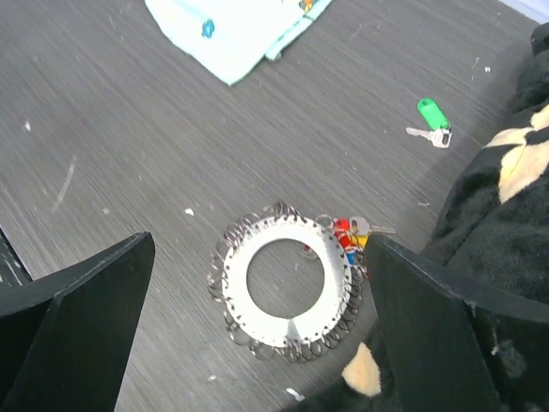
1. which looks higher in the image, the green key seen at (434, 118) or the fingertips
the green key seen at (434, 118)
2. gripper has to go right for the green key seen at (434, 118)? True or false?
true
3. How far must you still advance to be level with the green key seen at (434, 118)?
0.285 meters
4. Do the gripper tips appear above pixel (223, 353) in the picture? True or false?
true
